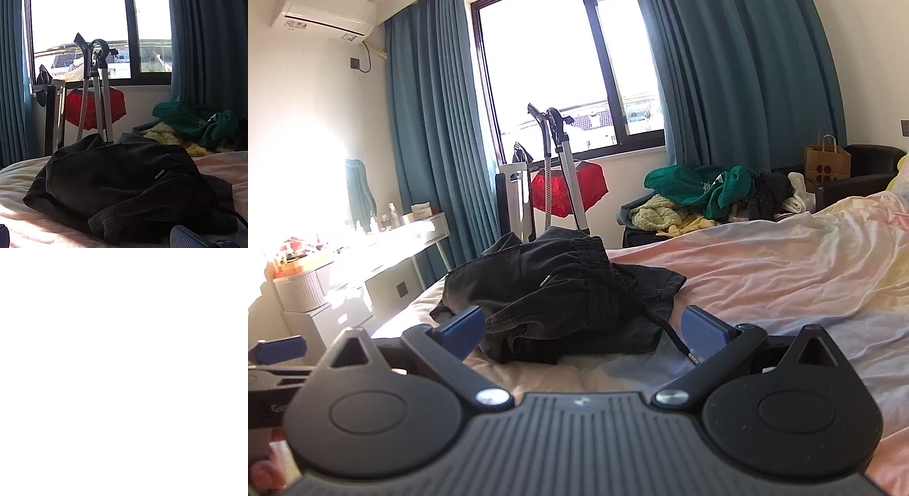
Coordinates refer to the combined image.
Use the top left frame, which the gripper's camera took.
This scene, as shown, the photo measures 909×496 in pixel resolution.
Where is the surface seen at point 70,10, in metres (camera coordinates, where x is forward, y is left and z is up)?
(1.982, 0.423, 1.003)

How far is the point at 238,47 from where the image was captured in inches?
70.48

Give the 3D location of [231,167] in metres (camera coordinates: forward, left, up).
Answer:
(0.690, -0.322, -0.118)

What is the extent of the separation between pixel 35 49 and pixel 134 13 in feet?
2.971

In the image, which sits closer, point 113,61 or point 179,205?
point 179,205

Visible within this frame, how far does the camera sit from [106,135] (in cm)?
135.6

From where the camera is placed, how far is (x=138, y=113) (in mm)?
1949

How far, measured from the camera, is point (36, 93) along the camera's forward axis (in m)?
1.881

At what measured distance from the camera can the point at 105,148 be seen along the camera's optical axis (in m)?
0.485

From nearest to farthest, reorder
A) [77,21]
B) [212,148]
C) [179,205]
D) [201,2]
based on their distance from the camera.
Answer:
[179,205] → [212,148] → [201,2] → [77,21]

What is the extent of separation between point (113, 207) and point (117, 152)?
119 mm

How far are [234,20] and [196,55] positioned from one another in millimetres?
494

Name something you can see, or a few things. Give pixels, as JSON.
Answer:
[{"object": "window", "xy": [97, 7]}]

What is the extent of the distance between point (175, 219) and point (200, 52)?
64.60 inches

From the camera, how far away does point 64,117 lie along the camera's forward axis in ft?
4.719

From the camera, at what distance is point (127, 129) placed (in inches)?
76.04

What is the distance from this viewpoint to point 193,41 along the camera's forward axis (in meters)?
1.771

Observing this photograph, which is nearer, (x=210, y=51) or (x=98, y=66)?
(x=98, y=66)
